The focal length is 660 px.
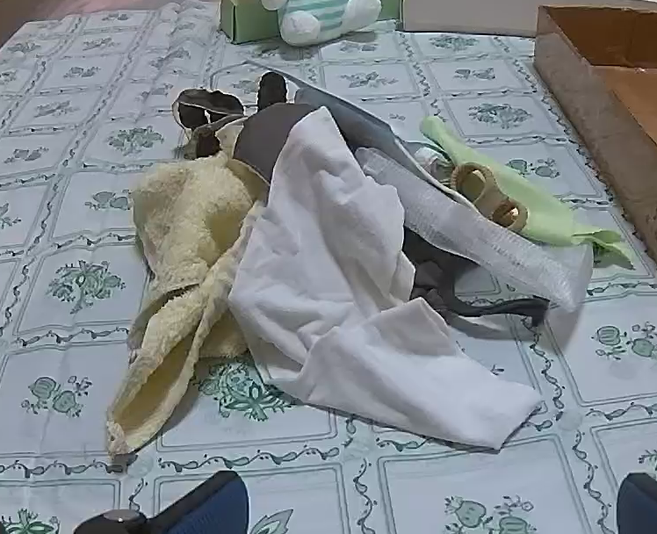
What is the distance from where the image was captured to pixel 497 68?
60.1 cm

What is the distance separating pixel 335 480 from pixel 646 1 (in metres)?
0.61

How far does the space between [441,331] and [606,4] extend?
0.51 metres

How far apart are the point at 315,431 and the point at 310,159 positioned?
0.13m

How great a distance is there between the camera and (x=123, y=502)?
0.881ft

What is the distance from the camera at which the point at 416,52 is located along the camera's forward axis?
0.64 meters

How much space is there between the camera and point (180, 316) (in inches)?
11.60

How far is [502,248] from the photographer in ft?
1.09

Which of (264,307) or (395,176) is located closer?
(264,307)

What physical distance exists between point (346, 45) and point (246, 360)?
1.417 ft

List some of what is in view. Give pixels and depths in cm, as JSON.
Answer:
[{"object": "crumpled white cotton cloth", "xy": [347, 292], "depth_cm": 31.9}, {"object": "green carton", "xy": [241, 11], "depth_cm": 66.3}, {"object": "pale yellow terry towel", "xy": [180, 257], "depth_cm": 30.7}]

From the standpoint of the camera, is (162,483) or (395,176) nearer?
(162,483)

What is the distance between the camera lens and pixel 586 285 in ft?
1.09

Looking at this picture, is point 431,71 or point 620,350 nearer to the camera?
point 620,350

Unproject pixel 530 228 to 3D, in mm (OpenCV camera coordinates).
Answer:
(121, -24, 383)

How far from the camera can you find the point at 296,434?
295 mm

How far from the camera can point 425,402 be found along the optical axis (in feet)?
0.95

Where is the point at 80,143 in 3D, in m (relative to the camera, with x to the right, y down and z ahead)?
(-0.209, -0.104, 0.514)
